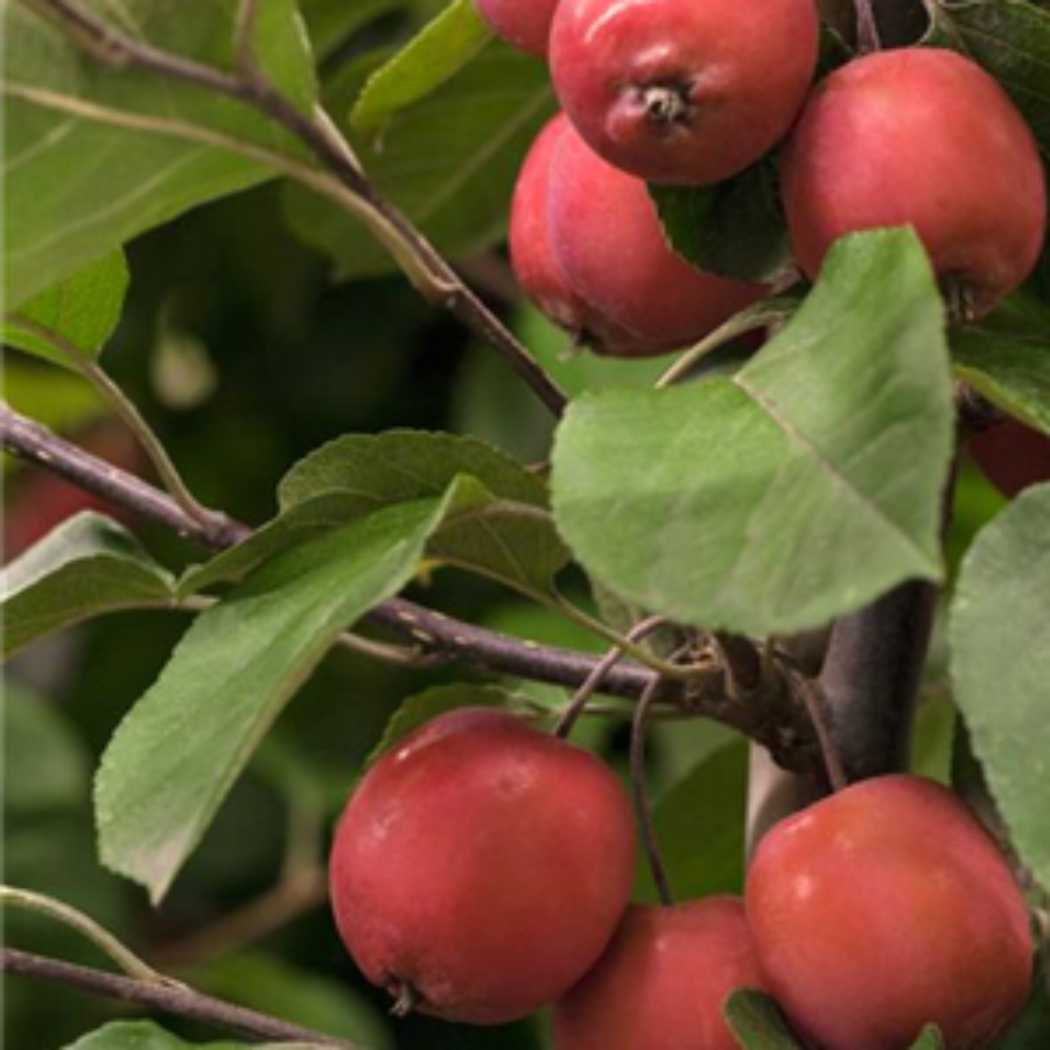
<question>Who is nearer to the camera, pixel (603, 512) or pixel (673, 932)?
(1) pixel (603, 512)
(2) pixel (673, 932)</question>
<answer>1</answer>
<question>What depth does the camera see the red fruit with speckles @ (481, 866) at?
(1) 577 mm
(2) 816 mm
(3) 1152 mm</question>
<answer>1</answer>
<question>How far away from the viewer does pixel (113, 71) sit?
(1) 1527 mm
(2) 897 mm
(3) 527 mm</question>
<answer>3</answer>
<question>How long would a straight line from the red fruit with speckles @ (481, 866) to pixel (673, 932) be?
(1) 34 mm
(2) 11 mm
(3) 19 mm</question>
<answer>1</answer>
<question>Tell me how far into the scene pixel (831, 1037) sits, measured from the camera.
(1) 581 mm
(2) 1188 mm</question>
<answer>1</answer>
